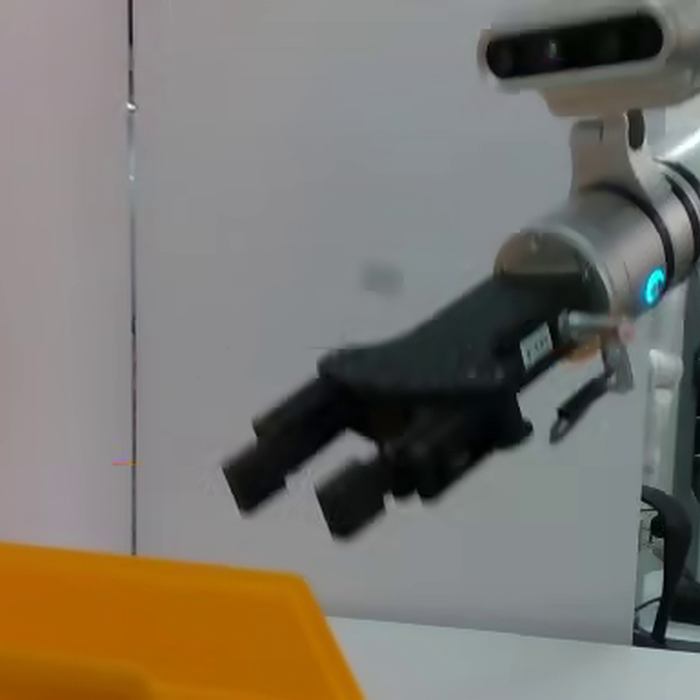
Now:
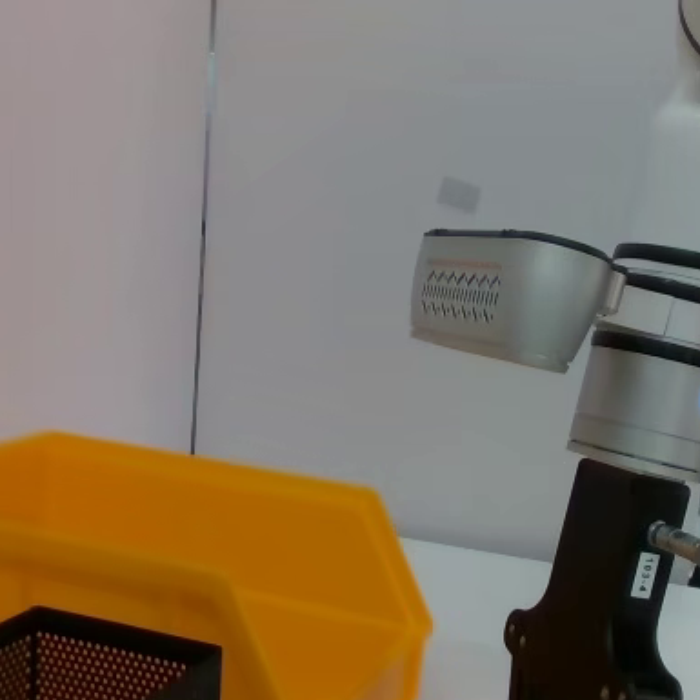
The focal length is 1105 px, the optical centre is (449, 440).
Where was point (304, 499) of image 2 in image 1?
[232, 589]
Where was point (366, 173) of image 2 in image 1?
[289, 263]
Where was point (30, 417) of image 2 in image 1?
out of view
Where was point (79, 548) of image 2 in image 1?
out of view
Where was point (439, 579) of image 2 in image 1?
[383, 656]
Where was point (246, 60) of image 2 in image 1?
[166, 162]
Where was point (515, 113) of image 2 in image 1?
[429, 198]
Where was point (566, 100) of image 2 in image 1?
[477, 184]
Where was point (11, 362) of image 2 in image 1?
out of view
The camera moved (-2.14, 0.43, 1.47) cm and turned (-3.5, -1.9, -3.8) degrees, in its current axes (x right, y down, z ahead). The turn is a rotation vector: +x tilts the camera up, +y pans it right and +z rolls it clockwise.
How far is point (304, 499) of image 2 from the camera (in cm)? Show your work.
In image 1: (232, 589)
Lens distortion: small
With the camera's turn undone = (232, 589) rotated by (3.5, 1.9, 3.8) degrees = (264, 507)
Shift in x = 264 − 304 = -40 px
Pixels from centre = 264 − 449 = -185 px
Depth = (focal length × move right − pixels from centre × move ahead) ÷ shift = (1105 × (-2.14) − (-185) × 1.47) ÷ (-40) = (-2364.7 − (-271.95)) ÷ (-40) = -2092.75 ÷ (-40) = 52.3 cm
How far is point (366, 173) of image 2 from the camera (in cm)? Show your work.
In image 1: (289, 263)
Lens distortion: small
With the camera's turn undone = (289, 263) rotated by (3.5, 1.9, 3.8) degrees = (339, 185)
Shift in x = 339 − 366 = -27 px
Pixels from centre = 339 − 449 = -110 px
Depth = (focal length × move right − pixels from centre × move ahead) ÷ shift = (1105 × (-2.14) − (-110) × 1.47) ÷ (-27) = (-2364.7 − (-161.7)) ÷ (-27) = -2203 ÷ (-27) = 81.6 cm
